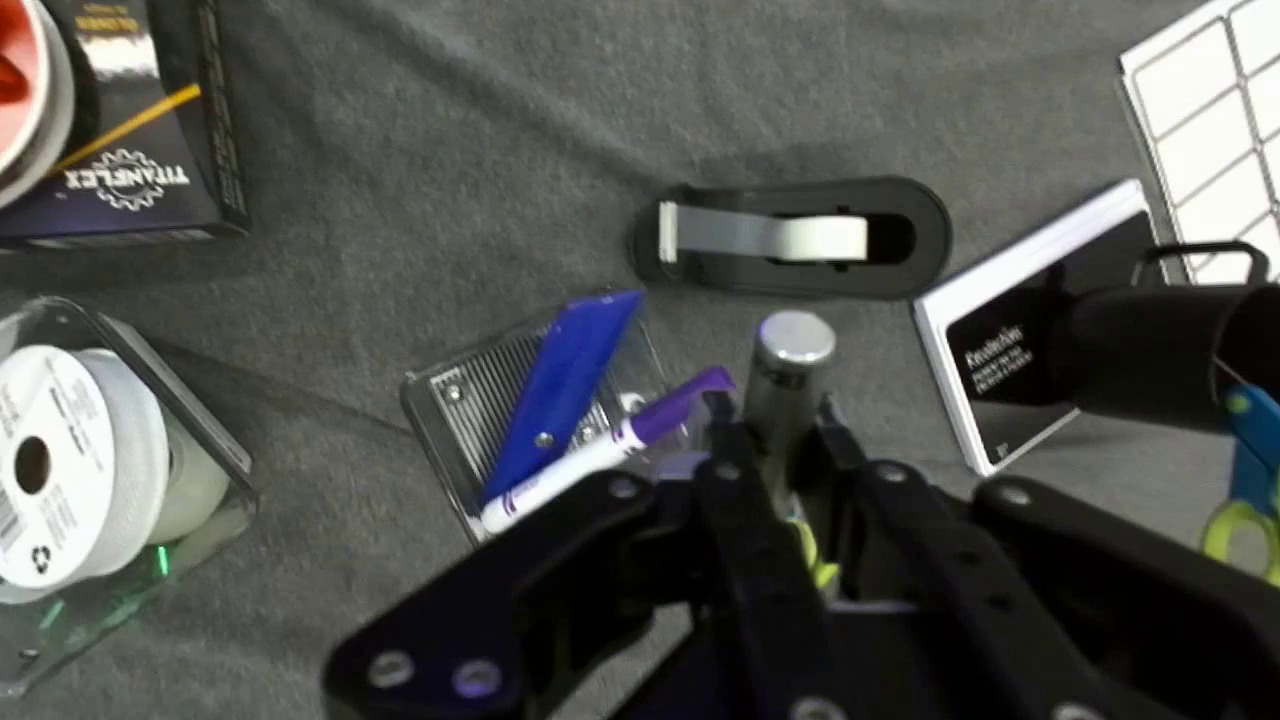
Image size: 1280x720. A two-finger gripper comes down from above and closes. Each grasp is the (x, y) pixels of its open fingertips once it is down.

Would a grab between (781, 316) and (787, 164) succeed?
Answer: Yes

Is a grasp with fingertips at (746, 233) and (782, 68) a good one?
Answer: No

